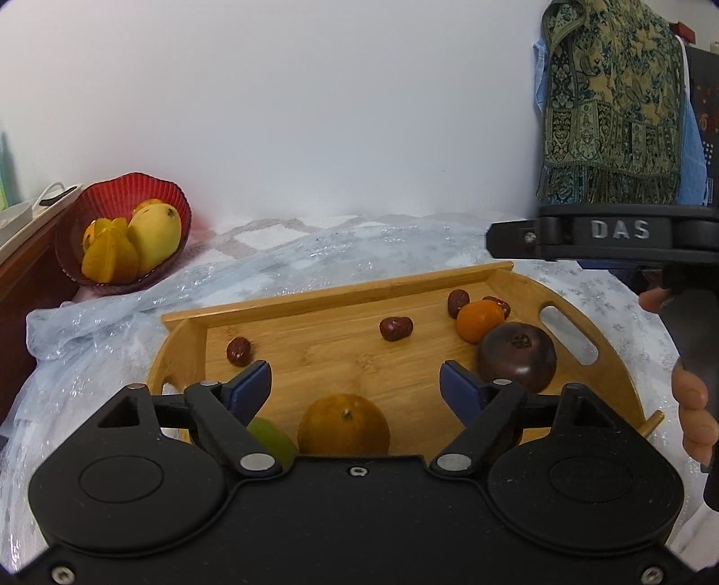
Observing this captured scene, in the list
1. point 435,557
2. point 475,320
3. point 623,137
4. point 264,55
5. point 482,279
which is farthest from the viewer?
point 623,137

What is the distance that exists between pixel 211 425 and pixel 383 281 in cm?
27.4

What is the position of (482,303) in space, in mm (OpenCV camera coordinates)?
(107, 17, 275)

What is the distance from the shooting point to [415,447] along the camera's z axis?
0.205m

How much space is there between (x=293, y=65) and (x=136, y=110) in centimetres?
28.1

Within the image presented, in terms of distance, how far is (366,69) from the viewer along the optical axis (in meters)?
0.493

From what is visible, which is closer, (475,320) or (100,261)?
(475,320)

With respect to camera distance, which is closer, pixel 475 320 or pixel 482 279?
pixel 475 320

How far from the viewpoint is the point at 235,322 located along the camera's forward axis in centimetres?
29.9

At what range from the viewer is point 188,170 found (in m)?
0.512

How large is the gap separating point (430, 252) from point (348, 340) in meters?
0.220

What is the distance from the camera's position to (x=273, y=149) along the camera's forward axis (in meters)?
0.536

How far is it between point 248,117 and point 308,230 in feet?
0.731

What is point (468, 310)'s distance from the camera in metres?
0.277

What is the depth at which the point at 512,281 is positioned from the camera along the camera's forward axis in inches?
13.47

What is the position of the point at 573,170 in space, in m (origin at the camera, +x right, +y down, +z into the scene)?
(0.426, -0.224, 0.538)

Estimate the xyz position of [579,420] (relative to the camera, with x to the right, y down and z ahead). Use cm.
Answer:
(6.7, 4.1, 7.9)

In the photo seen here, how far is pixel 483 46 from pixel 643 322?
21.95 inches

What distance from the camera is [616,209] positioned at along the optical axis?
9.1cm

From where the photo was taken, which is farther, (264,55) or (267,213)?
(267,213)

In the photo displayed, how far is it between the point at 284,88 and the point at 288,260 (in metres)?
0.301

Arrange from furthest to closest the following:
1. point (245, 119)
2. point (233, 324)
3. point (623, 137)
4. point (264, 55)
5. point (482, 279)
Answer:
point (623, 137)
point (245, 119)
point (264, 55)
point (482, 279)
point (233, 324)

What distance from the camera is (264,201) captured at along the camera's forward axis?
1.911ft
